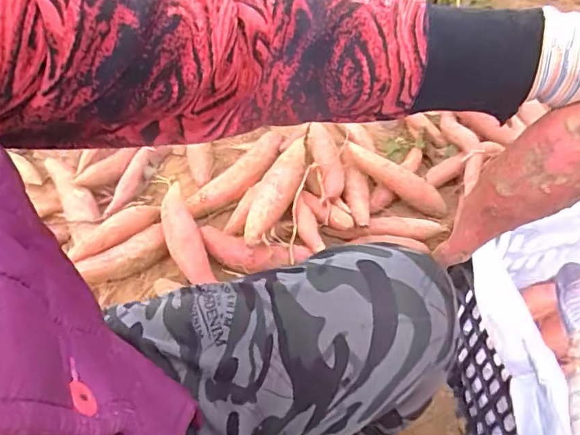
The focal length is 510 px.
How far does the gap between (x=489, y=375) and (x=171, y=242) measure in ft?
1.603

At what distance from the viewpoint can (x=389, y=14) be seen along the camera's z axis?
12.51 inches

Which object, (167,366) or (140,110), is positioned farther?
(167,366)

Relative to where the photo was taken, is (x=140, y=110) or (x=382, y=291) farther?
(x=382, y=291)

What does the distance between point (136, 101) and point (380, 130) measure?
0.848 metres

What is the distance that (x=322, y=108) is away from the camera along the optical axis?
0.319 metres

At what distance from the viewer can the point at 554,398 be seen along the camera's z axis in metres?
0.496

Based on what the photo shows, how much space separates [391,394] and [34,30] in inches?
12.44

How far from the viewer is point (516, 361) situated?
0.534 meters

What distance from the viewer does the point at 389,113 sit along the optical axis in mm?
350

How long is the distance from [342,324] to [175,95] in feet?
0.619

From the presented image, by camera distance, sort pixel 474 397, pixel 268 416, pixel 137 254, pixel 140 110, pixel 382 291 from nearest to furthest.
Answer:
pixel 140 110
pixel 382 291
pixel 268 416
pixel 474 397
pixel 137 254

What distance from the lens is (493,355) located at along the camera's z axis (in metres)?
0.640

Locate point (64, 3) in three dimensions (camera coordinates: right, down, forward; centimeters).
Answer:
(-10.6, -10.1, 23.7)

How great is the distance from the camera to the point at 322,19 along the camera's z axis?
12.55 inches

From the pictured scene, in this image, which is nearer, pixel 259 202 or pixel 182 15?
pixel 182 15

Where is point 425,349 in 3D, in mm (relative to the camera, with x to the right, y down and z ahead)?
(91, 89, 349)

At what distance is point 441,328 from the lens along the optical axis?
0.358m

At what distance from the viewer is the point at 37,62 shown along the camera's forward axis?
0.784 feet

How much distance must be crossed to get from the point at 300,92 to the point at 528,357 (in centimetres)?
37.9

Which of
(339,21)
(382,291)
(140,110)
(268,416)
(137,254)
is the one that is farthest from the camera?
(137,254)

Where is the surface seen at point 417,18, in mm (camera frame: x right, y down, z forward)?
(77, -120, 303)

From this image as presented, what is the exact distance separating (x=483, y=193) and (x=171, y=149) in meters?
0.743
